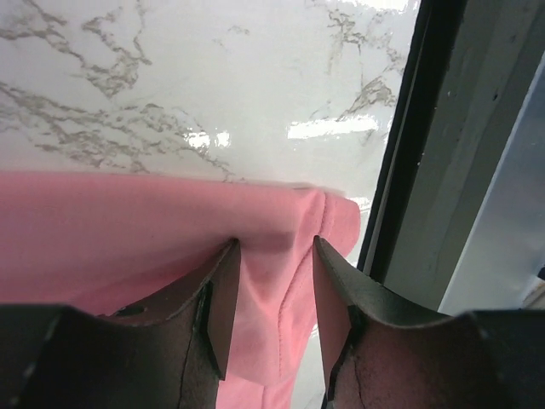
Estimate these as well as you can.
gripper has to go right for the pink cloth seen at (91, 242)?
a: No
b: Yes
a
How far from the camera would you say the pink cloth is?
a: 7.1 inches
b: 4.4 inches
b
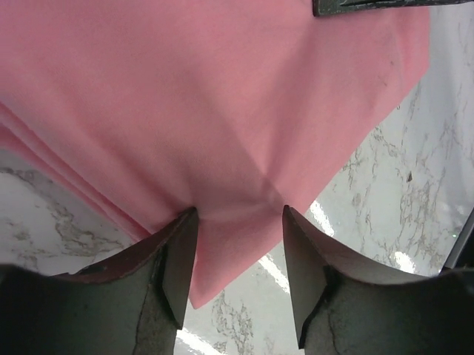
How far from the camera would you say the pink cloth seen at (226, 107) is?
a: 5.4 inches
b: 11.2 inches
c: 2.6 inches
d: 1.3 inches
a
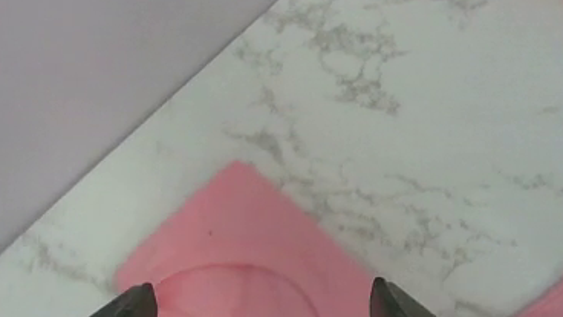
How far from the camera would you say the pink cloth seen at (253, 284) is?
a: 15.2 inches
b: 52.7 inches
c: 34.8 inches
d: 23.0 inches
a
